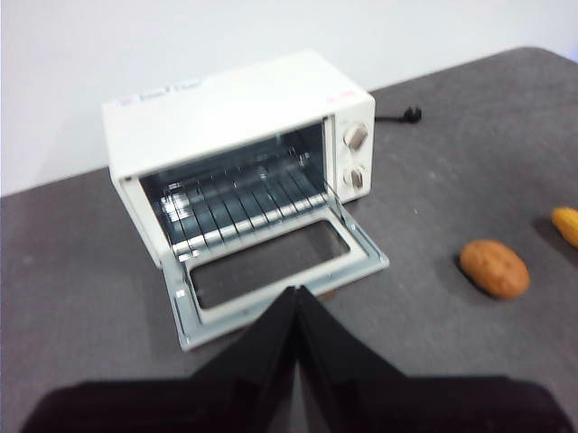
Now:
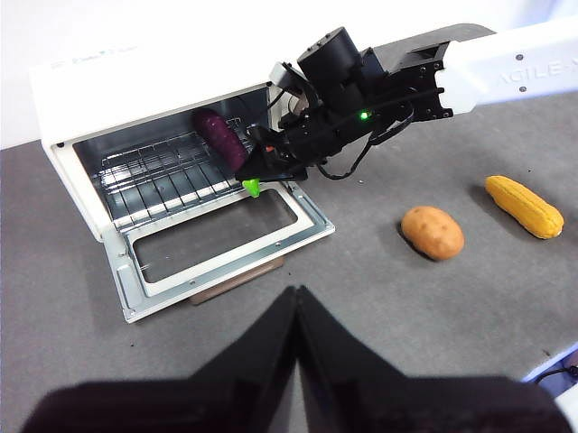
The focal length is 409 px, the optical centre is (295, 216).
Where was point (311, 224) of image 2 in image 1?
[363, 255]
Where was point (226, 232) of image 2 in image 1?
[278, 261]
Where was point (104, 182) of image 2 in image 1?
[165, 211]
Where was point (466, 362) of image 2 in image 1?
hidden
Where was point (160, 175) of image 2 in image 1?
[216, 204]
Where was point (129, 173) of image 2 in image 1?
[188, 202]
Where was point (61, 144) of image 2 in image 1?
[129, 178]
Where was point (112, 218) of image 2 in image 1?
[171, 245]
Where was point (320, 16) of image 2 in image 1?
[374, 46]
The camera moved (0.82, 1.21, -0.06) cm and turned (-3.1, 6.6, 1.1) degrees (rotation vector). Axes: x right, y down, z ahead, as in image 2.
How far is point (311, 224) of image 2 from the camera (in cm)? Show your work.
In image 1: (363, 255)
Lens distortion: small
Without the rotation = (363, 255) rotated by (3.1, -6.6, -1.1) degrees = (316, 232)
Shift in y = 232 - 224 = 8 px, too small to triangulate
Estimated depth ~ 57.8 cm
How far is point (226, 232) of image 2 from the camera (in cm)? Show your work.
In image 1: (278, 261)
Lens distortion: small
Without the rotation = (278, 261) rotated by (3.1, -6.6, -1.1) degrees = (231, 240)
Shift in y = 240 - 232 = 8 px, too small to triangulate
Estimated depth ~ 62.9 cm
